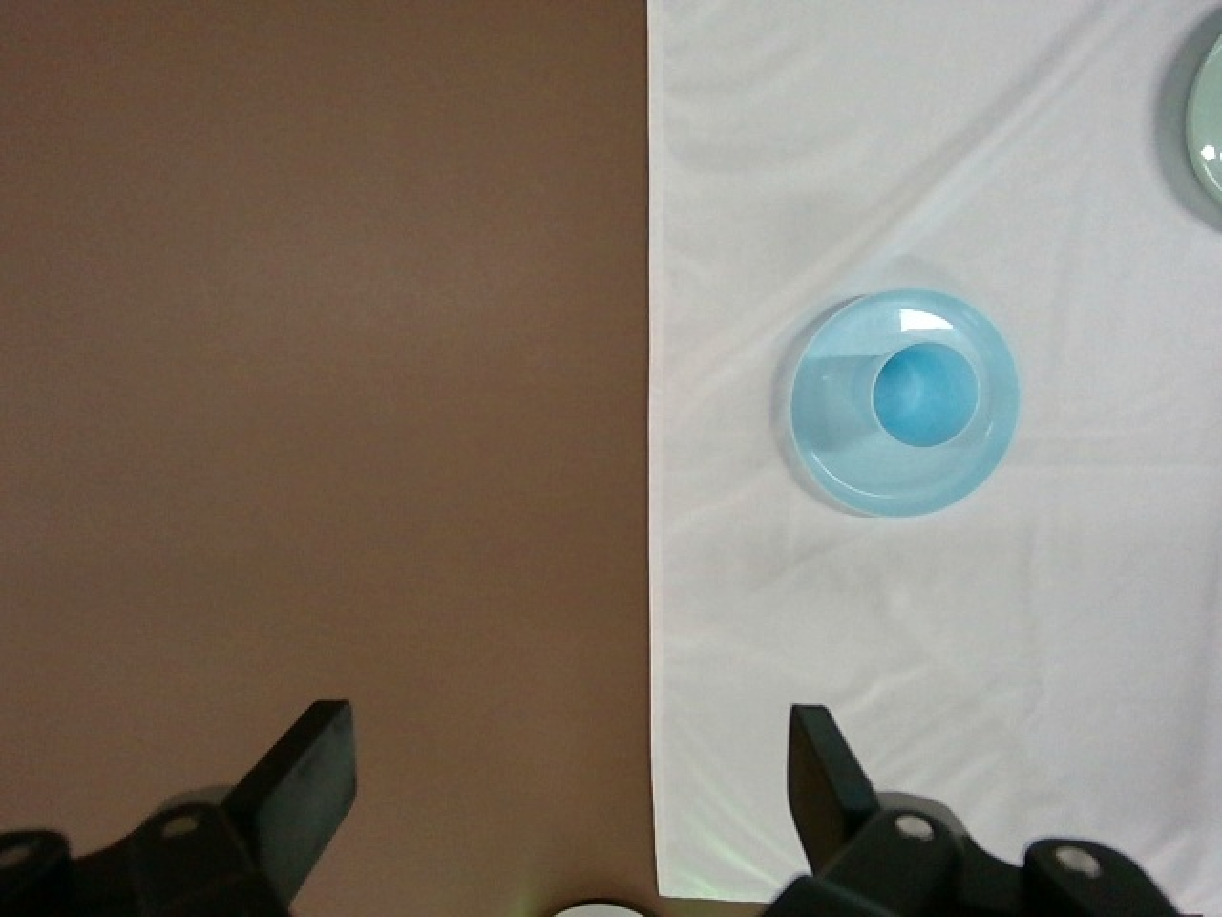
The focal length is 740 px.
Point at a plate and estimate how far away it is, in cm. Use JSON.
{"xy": [846, 459], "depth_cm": 61.0}
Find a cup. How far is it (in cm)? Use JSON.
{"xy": [927, 390], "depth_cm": 59.5}
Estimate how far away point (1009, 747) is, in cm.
65.0
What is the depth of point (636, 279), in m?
0.597
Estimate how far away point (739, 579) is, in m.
0.633
